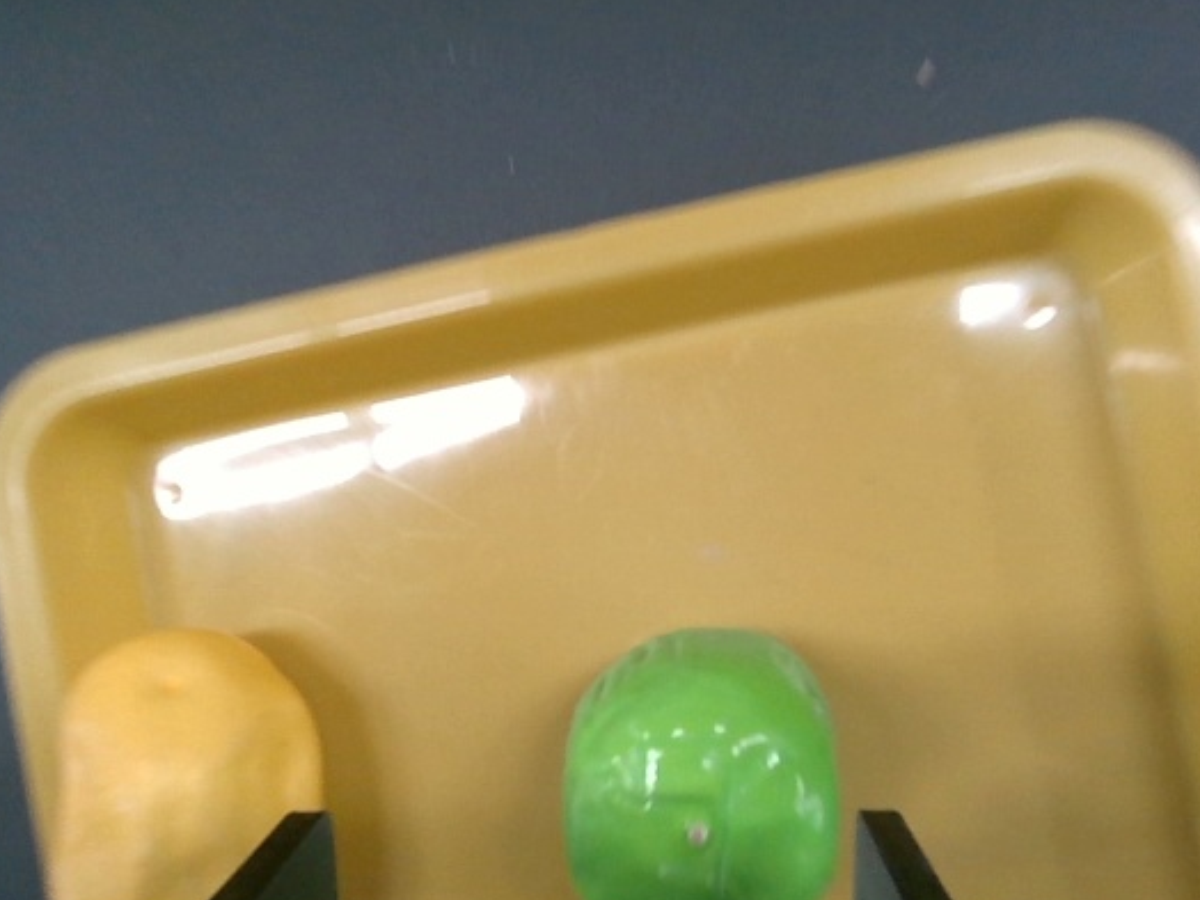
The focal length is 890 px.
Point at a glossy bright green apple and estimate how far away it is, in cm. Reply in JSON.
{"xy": [704, 793], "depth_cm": 18.3}
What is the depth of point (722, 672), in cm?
19.7
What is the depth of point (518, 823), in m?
0.25
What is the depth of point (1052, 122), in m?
0.24
